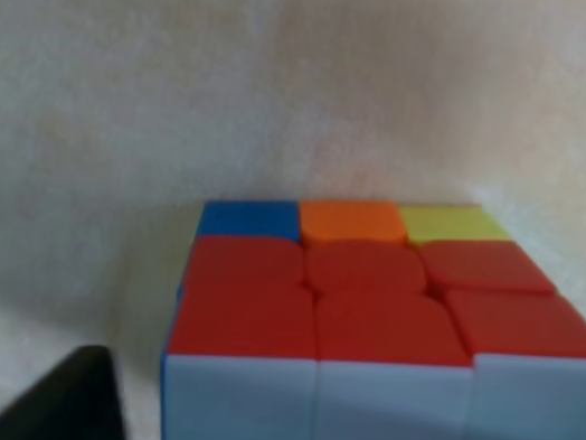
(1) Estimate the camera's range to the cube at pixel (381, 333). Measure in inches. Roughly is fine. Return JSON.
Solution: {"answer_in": 3}
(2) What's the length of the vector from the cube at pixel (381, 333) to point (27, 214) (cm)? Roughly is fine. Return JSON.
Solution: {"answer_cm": 8}
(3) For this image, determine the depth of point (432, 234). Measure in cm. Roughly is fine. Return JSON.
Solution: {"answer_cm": 11}
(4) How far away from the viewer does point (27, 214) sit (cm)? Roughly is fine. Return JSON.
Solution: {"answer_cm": 13}
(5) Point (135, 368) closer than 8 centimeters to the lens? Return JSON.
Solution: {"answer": false}
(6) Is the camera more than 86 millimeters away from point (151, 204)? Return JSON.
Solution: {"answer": true}
